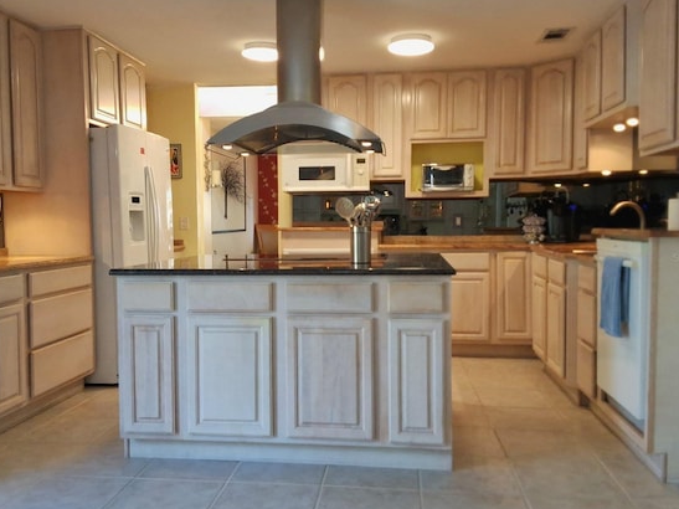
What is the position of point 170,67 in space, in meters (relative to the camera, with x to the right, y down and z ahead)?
(-1.30, -1.44, 4.38)

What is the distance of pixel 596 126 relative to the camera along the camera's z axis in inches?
154

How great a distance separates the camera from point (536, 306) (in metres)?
4.09

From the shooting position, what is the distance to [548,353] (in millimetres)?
3752

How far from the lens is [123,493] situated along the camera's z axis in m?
2.20

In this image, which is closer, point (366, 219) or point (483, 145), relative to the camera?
point (366, 219)

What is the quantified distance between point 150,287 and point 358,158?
2.63m

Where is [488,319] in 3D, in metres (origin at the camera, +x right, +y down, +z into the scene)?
(1.14, 0.50, 4.43)

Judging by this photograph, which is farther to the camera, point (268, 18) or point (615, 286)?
point (268, 18)

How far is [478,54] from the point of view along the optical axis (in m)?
4.21

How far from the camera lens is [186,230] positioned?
4.98 m

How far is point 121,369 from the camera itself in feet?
8.27

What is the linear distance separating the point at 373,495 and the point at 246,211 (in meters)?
6.71

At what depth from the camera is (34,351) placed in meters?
3.01

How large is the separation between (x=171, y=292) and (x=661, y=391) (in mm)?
2054

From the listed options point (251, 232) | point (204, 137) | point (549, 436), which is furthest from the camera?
point (251, 232)

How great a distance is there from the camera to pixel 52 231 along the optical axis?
11.9 feet

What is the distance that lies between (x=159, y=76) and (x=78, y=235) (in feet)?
5.50

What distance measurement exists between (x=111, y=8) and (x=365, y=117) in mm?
2127

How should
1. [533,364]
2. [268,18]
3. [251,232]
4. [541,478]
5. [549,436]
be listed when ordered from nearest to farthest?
[541,478]
[549,436]
[268,18]
[533,364]
[251,232]

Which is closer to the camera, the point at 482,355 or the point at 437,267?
the point at 437,267

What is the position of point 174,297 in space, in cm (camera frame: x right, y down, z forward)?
(-72, 19, 249)

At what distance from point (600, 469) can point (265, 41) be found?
3.14 metres
